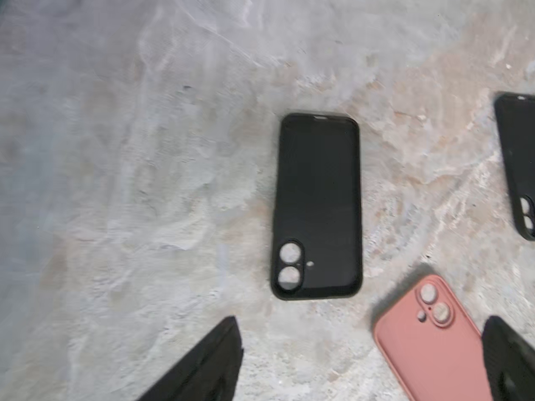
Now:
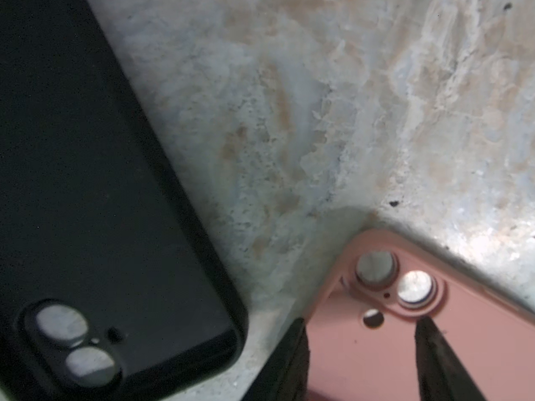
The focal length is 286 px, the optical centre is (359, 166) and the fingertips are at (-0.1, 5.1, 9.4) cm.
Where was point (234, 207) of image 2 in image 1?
[372, 234]
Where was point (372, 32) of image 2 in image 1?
[433, 196]
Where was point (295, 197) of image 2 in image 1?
[394, 239]
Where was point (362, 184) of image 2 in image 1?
[418, 244]
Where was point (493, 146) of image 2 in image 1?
[466, 249]
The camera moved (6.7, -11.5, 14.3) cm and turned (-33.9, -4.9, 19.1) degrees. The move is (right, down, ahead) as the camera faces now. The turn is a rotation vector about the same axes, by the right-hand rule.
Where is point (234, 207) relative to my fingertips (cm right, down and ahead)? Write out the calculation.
Match in image 1: (372, 234)
Lens distortion: small
With the camera's turn undone = (372, 234) rotated by (33.9, 4.9, -19.1) degrees = (391, 49)
Parallax in y = 49 - 207 = -158 px
Pixels from centre = 49 - 166 = -117 px
Depth = (focal length * move down - pixels from centre * move ahead) / parallax = (286 * (-11.5) - (-117) * 14.3) / (-158) = (-3289 - (-1673.1)) / (-158) = -1615.9 / (-158) = 10.2 cm
Right of the camera = (x - centre x) * depth / focal length = (234 - 359) * 10.2 / 286 = -4.5 cm
Down from the camera = (y - centre y) * depth / focal length = (207 - 166) * 10.2 / 286 = 1.5 cm
From the fingertips = (right, down, depth) - fingertips = (-4.5, 1.5, 10.2) - (-0.1, 5.1, 9.4) = (-4.4, -3.6, 0.8) cm
Between the fingers? no
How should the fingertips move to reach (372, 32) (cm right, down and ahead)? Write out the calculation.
Match in image 1: (433, 196)
Lens distortion: small
With the camera's turn undone = (433, 196) rotated by (33.9, 4.9, -19.1) degrees = (449, -22)
Parallax in x = 449 - 372 = 77 px
Pixels from centre = 449 - 359 = 90 px
Depth = (focal length * move right - pixels from centre * move ahead) / parallax = (286 * 6.7 - 90 * 14.3) / 77 = (1916.2 - 1287) / 77 = 629.2 / 77 = 8.2 cm
Right of the camera: about 0.4 cm
Down from the camera: about -3.6 cm
From the fingertips = (right, down, depth) - fingertips = (0.4, -3.6, 8.2) - (-0.1, 5.1, 9.4) = (0.5, -8.7, -1.2) cm
Between the fingers? no
